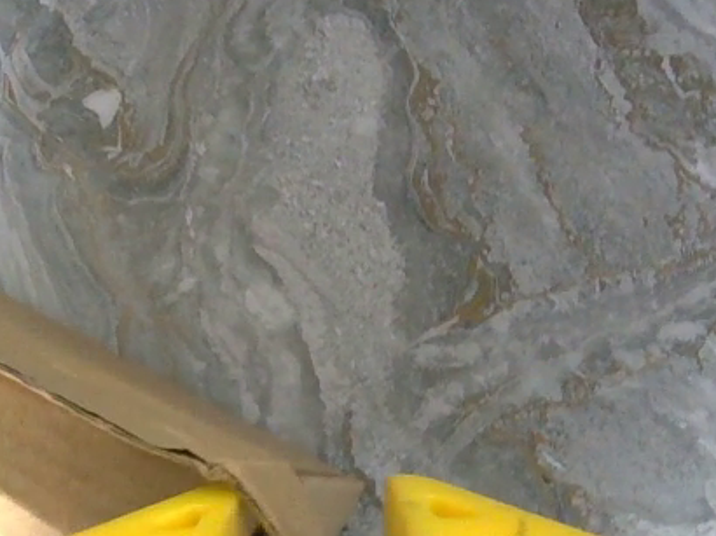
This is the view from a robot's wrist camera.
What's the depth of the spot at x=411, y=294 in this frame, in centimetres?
28.2 centimetres

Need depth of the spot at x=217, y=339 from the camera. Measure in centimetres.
28.0 centimetres

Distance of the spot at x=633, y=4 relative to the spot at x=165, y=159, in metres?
0.228 metres

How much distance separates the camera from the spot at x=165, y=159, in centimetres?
31.0 centimetres

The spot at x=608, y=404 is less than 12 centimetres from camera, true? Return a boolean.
false

